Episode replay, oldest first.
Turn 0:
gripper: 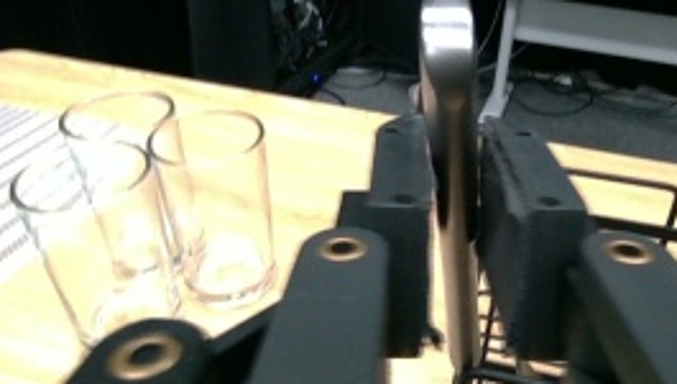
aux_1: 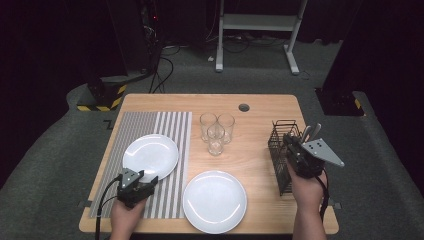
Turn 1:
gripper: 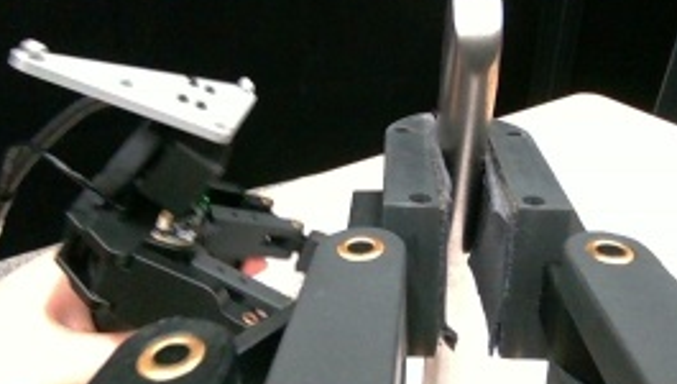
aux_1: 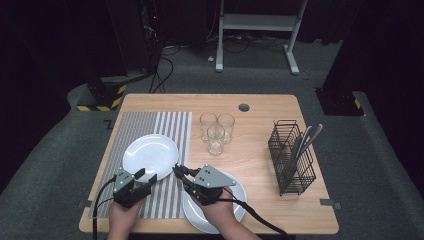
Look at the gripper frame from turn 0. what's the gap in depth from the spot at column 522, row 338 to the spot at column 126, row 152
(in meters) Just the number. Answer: 0.24
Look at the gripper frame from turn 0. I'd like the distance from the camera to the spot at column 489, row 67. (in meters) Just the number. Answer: 2.00
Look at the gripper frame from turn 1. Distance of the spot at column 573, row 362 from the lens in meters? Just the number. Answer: 0.07
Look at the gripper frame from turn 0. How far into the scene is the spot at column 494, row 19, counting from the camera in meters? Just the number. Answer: 1.91
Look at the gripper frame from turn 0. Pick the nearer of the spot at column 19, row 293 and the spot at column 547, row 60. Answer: spot at column 19, row 293
